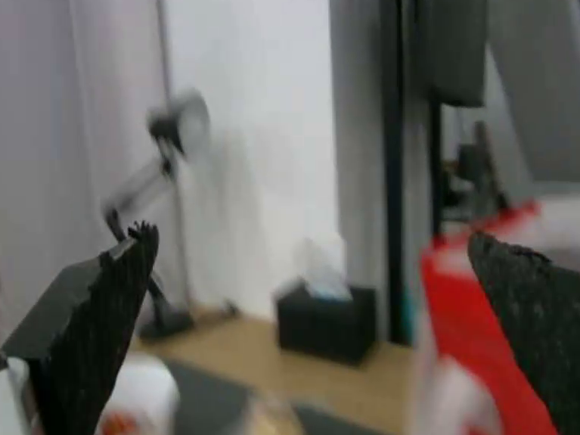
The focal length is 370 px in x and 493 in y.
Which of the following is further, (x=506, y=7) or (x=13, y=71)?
(x=506, y=7)

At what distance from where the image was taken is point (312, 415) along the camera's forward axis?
24.79 inches

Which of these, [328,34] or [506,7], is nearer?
[328,34]

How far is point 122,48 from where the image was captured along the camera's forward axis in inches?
44.75

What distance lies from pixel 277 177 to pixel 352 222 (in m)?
0.209

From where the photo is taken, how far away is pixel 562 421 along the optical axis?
0.084 meters

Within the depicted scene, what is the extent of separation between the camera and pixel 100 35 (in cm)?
117.9

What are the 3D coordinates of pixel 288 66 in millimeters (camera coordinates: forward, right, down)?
(889, -4, -267)

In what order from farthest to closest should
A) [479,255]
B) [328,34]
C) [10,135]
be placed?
[10,135], [328,34], [479,255]

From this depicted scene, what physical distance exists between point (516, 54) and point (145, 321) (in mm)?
1599

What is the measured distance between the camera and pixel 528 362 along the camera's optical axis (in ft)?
0.310

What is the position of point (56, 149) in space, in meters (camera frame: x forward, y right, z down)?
(1.164, -0.747, -0.163)

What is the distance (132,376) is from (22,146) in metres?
0.831

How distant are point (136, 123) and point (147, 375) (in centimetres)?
74.4

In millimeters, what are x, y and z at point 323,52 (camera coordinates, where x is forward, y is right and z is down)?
(834, 73, -273)

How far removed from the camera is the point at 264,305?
3.392ft

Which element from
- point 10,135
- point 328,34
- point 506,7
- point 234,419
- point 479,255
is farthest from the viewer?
point 506,7

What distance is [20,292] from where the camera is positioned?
1077 millimetres

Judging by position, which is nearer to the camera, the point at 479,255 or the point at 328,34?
the point at 479,255

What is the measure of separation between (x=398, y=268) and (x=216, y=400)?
48.1 cm

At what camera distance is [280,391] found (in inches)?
27.71

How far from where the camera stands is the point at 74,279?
0.090m

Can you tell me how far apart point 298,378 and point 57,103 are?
1014 mm
